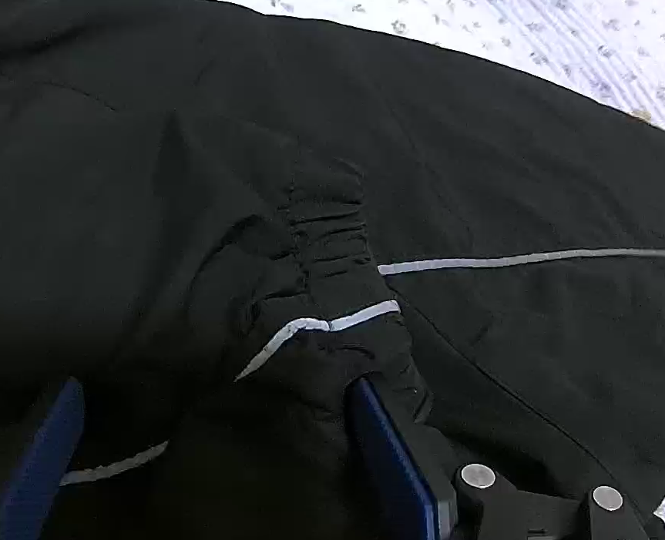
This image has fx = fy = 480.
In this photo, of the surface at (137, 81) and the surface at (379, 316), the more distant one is the surface at (137, 81).
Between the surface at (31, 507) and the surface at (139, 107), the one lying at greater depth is the surface at (139, 107).
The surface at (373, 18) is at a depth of 27.4 cm.
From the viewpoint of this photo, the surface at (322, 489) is 9.8 cm away.
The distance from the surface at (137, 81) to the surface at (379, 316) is 11.2 cm.
